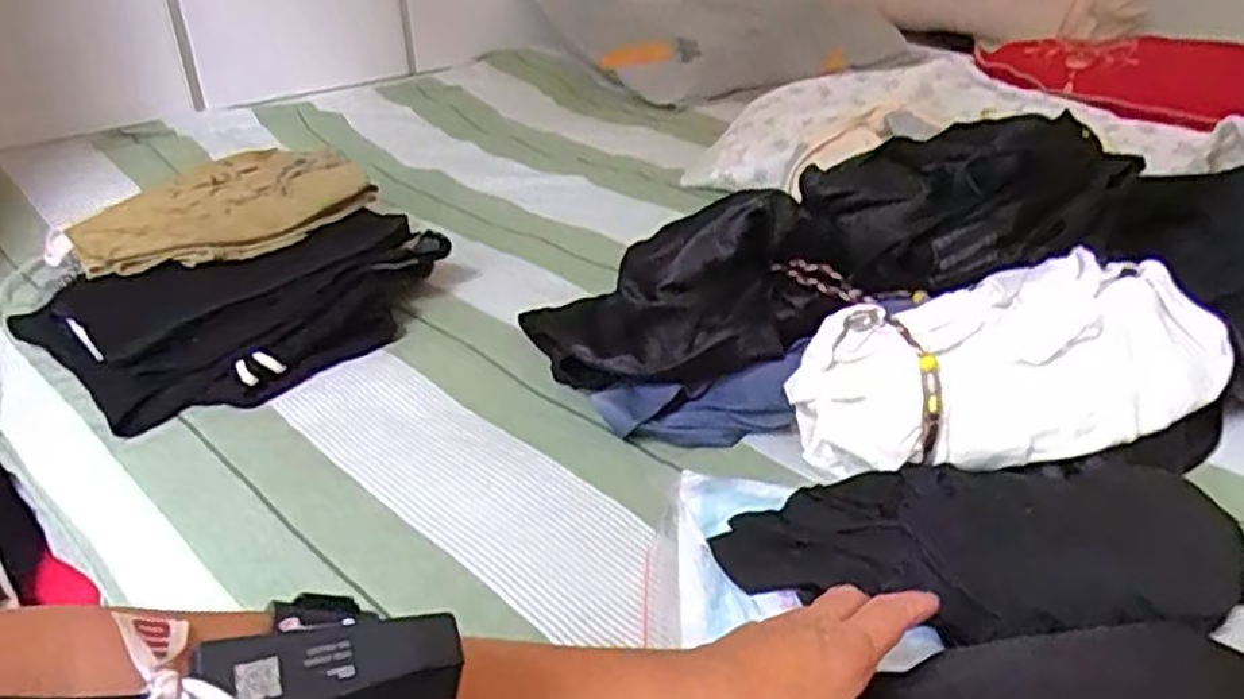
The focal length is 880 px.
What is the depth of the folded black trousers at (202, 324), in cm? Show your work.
Edge pixels: (19, 341), (443, 236)
Real size ≈ 38.7 cm
Apparent size = √((443 - 19)² + (341 - 236)²) = 437 px
Distance from the camera = focal length · real size / apparent size = 880 · 38.7 / 437 = 77.9 cm
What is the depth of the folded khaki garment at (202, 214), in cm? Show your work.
Edge pixels: (76, 261), (359, 167)
Real size ≈ 29.1 cm
Apparent size = √((359 - 76)² + (261 - 167)²) = 298 px
Distance from the camera = focal length · real size / apparent size = 880 · 29.1 / 298 = 85.9 cm
